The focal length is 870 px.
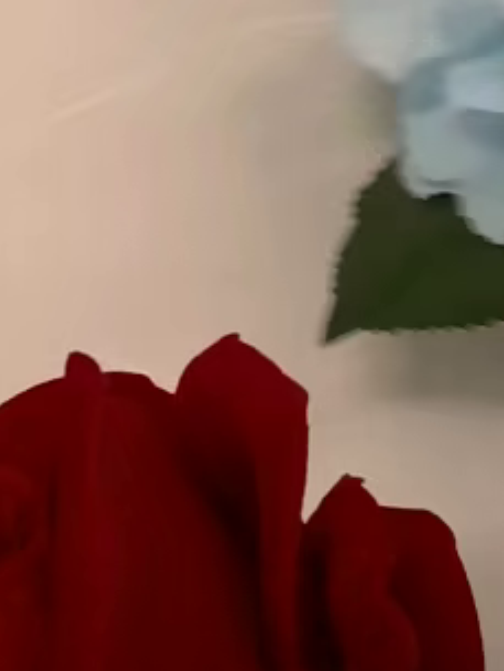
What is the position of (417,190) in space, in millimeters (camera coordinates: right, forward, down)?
(39, 202, -34)

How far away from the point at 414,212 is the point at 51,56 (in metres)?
0.118

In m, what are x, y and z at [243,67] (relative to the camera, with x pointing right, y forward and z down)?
(-0.002, 0.240, -0.076)

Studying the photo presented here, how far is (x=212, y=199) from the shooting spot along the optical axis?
242 millimetres

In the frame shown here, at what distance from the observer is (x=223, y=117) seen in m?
0.241

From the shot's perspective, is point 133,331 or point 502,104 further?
point 133,331

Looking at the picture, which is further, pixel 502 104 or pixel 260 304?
pixel 260 304

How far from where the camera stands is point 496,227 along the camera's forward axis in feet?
0.587

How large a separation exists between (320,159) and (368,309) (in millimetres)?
60

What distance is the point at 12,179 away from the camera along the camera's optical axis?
9.70 inches

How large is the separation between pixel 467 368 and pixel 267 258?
62mm

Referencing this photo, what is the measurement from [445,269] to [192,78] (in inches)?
3.88

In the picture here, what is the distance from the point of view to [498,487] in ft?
0.783

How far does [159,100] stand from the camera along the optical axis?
0.243 meters

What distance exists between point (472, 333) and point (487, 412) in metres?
0.022

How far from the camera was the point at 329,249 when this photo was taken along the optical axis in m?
0.240

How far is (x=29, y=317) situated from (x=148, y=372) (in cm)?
3.8

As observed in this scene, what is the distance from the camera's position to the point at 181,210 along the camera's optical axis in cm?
24.3

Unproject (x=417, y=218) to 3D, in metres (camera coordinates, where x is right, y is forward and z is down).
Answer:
(0.038, 0.200, -0.027)

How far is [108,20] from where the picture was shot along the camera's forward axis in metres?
0.243
